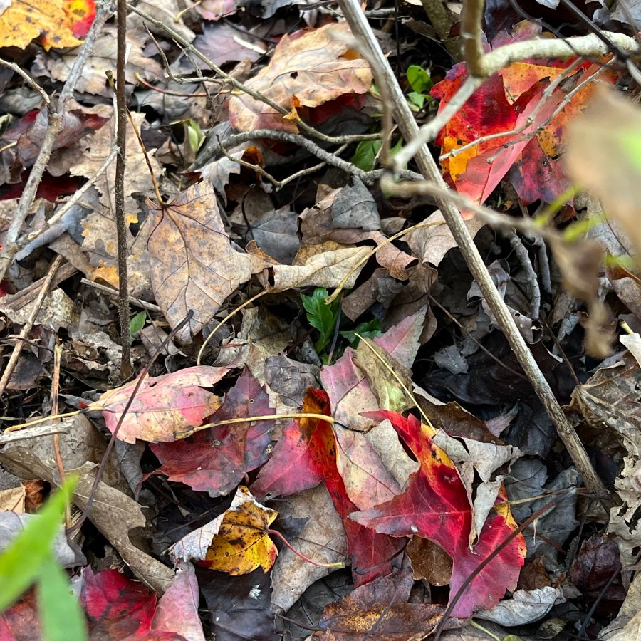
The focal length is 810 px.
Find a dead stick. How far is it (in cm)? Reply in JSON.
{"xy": [17, 350], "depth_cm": 48.6}
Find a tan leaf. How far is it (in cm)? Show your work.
Location: (195, 258)
Edges: (190, 188), (200, 328)
Size in pixels = √((200 − 190)² + (328 − 188)²) = 140 px
Actual size ≈ 8.4 cm
Distance = focal length × actual size ÷ size in pixels = 810 × 8.4 ÷ 140 = 48.6 cm
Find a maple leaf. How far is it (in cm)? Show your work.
Location: (448, 521)
Edges: (374, 414), (503, 597)
Size in pixels = √((503 − 374)² + (597 − 414)²) = 224 px
Actual size ≈ 11.2 cm
Distance = focal length × actual size ÷ size in pixels = 810 × 11.2 ÷ 224 = 40.5 cm
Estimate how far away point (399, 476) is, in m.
0.418
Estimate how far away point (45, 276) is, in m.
0.530
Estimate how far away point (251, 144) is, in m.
0.565
